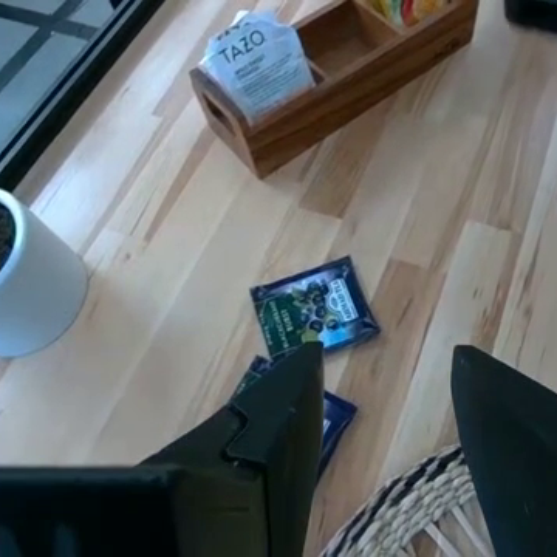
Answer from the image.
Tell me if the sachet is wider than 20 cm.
no

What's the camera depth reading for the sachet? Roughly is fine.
35 cm

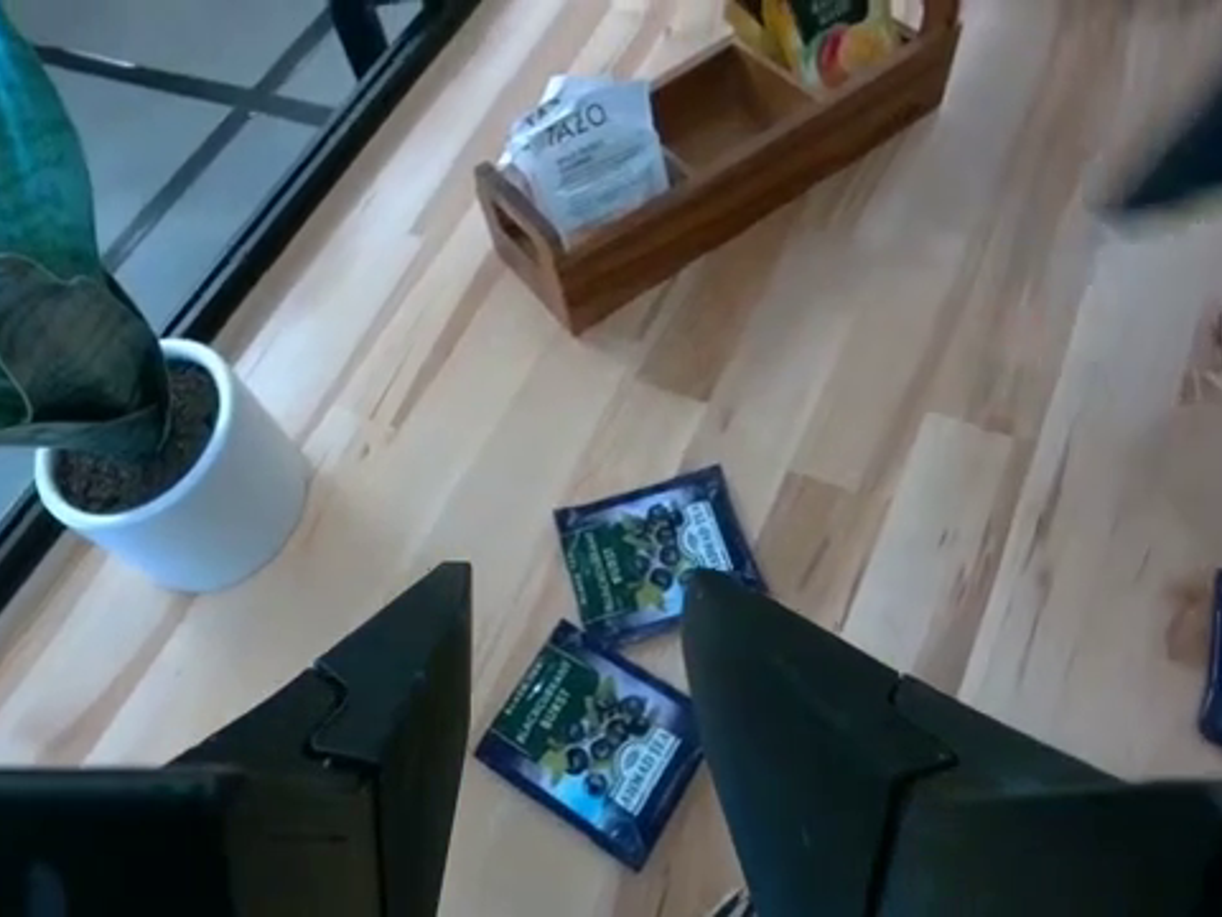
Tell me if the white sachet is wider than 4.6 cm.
yes

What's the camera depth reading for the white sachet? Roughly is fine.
39 cm

